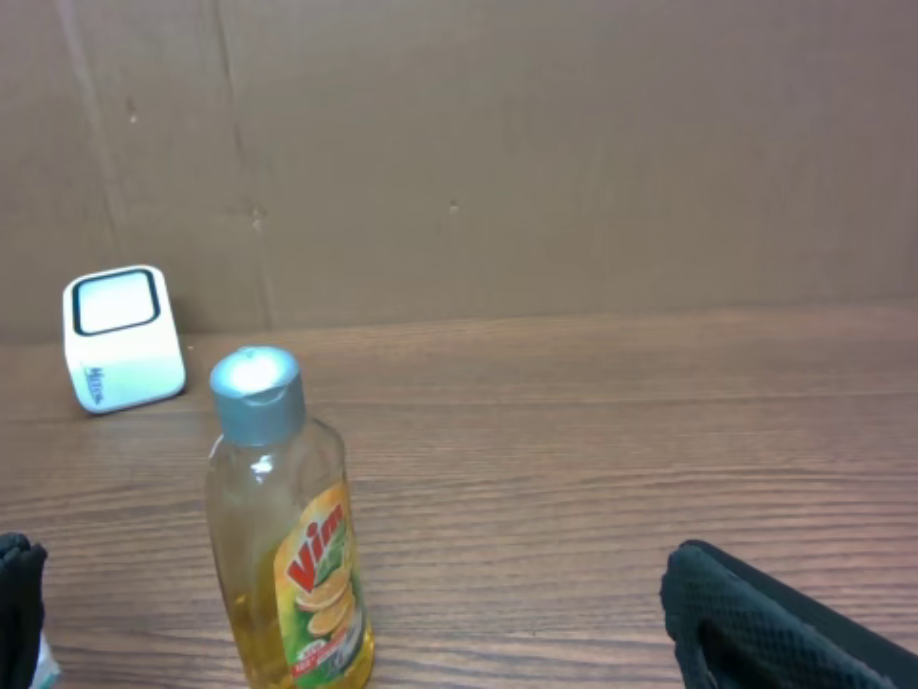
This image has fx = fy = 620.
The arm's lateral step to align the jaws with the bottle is 3.4 cm to the left.
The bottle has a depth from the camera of 21.6 cm.
